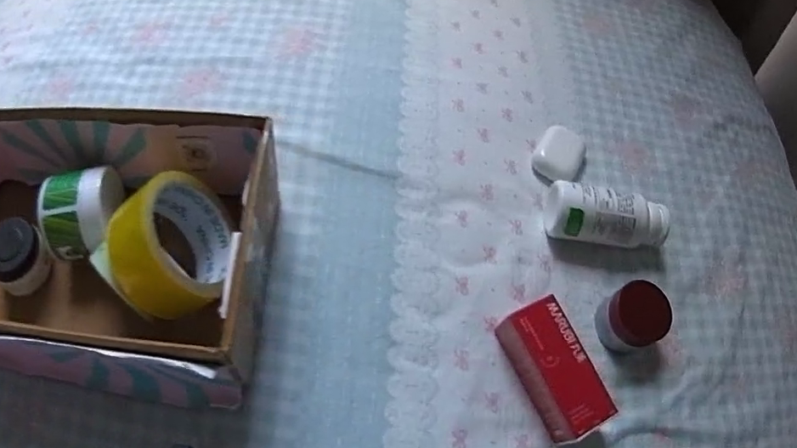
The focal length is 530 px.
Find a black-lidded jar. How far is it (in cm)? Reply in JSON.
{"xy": [16, 257], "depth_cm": 30.4}
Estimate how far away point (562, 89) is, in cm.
50.6
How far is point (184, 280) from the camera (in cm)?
30.0
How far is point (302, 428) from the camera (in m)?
0.35
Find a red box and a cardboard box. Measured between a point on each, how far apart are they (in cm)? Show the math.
Red box: at (540, 341), depth ≈ 36.8 cm
Cardboard box: at (87, 337), depth ≈ 25.1 cm
Gap in the image plane ≈ 27.4 cm
Depth gap = 36.8 − 25.1 = 11.7 cm
Total distance = √(gap in the image plane² + depth gap²) = √(27.4² + 11.7²) = 29.8 cm
